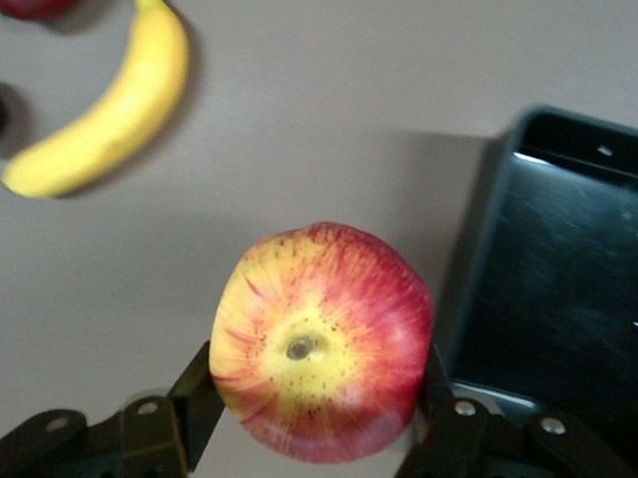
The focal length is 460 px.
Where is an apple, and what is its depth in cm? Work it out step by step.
Pixel: (320, 355)
Opposite edges: (289, 456), (350, 228)
Size in the image = sqrt((350 - 289)**2 + (456 - 228)**2) = 236 px
Real size ~ 6.7 cm
Distance = focal length * real size / size in the image = 460 * 6.7 / 236 = 13.1 cm
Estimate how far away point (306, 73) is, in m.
0.343
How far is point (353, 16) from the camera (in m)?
0.337
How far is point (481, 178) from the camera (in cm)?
32.8
